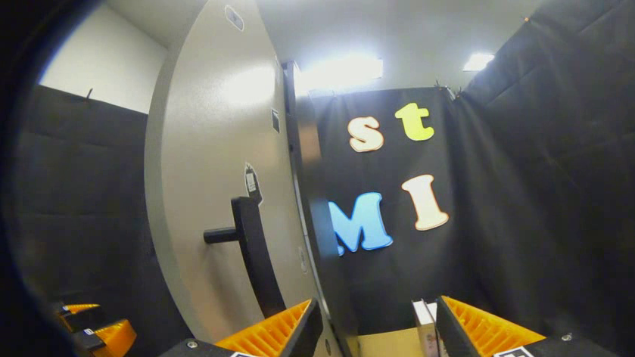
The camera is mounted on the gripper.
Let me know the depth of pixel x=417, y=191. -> 104.1 cm.
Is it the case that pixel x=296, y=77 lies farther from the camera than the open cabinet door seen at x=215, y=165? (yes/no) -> Yes.
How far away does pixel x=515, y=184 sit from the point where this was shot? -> 71.8 cm.
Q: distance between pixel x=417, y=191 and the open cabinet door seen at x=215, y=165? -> 100.1 cm.
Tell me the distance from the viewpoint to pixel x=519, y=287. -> 59.5 cm.
